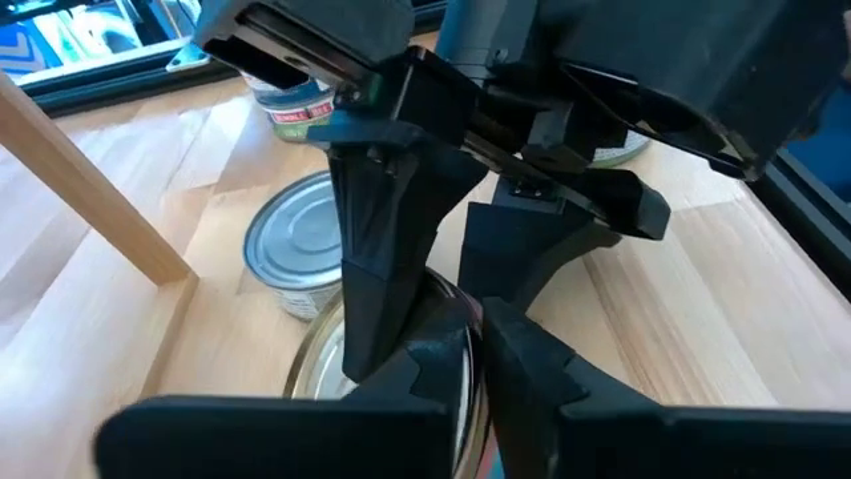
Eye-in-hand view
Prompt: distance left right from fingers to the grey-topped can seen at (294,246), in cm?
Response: left: 7.7

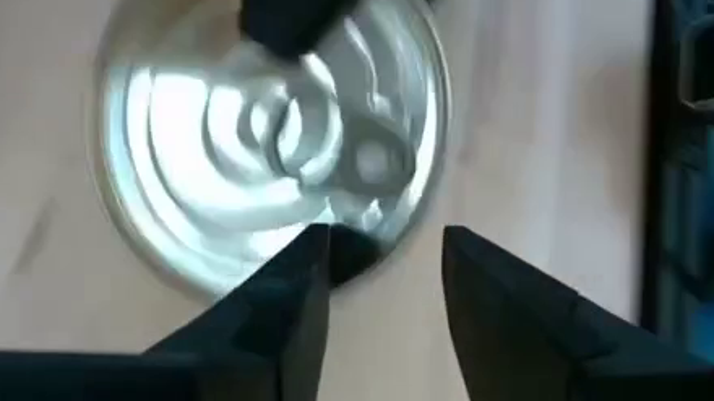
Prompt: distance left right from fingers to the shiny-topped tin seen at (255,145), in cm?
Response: left: 2.4

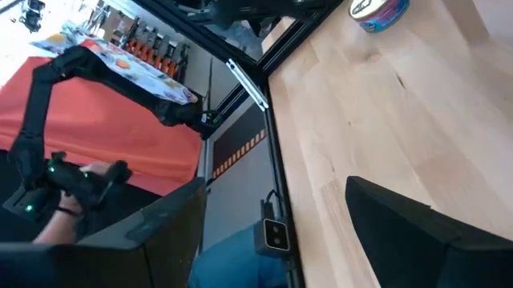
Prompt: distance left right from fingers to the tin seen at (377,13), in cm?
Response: right: 18.2

